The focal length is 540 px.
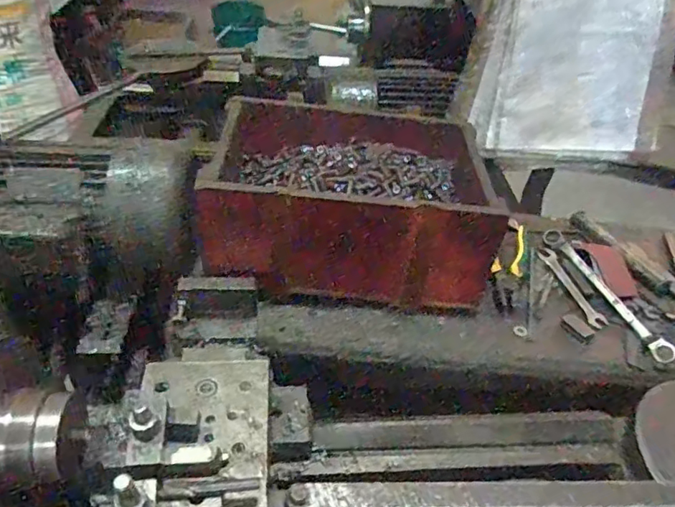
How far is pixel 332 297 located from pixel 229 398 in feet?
0.776

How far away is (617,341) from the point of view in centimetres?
67.3

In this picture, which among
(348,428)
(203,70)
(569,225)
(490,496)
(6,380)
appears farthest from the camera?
(203,70)

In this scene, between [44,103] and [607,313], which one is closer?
[607,313]

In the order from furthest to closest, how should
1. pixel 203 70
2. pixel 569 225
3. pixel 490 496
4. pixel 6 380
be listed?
pixel 203 70 → pixel 569 225 → pixel 490 496 → pixel 6 380

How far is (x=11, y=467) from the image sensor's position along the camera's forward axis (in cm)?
37.0

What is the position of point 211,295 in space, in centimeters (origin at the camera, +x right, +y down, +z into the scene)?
(-13.7, 4.6, 58.8)

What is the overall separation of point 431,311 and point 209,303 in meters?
0.274

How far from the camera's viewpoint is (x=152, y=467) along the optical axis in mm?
390

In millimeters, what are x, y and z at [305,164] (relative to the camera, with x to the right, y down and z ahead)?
(-45, -125, 759)

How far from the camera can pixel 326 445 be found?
533mm

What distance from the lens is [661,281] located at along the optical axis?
0.749 meters

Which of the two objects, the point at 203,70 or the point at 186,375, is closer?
the point at 186,375

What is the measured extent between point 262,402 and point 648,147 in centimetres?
75.3

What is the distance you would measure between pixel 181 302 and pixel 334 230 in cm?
21.2

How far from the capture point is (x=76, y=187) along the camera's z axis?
2.146ft

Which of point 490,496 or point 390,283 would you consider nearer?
point 490,496

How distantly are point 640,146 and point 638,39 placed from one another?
0.561ft

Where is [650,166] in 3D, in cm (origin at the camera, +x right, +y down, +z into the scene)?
(51.3, -14.2, 88.6)

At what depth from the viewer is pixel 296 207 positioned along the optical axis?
0.683 meters

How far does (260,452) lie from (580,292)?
1.651 feet

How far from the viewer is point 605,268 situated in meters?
0.761

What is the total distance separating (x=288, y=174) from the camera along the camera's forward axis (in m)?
0.744
